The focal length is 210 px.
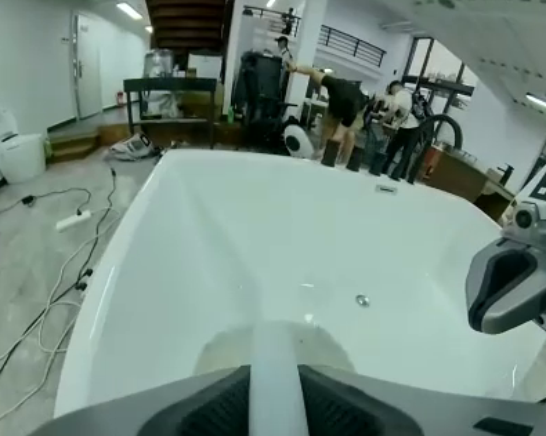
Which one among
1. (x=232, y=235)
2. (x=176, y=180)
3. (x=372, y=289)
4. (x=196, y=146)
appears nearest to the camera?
(x=176, y=180)

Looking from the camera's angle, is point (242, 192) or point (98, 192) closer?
point (242, 192)

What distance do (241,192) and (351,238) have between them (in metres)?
0.452

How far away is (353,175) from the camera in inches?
26.81

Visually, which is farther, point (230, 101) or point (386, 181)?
point (230, 101)

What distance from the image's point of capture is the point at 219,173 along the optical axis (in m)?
0.583

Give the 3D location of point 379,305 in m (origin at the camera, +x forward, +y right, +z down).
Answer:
(0.777, 0.458, 0.356)

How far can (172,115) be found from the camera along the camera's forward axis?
248.5cm

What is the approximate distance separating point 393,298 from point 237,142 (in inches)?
106.07

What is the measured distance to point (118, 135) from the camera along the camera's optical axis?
7.952 ft

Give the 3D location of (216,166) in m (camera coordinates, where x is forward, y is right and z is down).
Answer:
(0.576, -0.154, -0.146)

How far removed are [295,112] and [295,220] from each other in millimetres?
2643

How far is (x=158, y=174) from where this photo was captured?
16.43 inches

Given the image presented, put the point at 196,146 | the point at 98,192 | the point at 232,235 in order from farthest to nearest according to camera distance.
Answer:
the point at 196,146
the point at 98,192
the point at 232,235

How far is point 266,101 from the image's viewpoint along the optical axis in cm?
260.3

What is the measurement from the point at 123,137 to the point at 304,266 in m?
2.974

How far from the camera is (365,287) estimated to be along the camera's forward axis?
84.7 centimetres

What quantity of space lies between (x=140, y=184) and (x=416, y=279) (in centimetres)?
205.8

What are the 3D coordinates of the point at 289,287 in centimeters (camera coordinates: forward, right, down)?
(76.6, 6.5, 26.6)

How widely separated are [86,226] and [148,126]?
188.7 cm

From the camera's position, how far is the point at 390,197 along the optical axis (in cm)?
75.2

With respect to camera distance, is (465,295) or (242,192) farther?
(465,295)

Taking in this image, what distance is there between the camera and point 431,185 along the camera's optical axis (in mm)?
1553
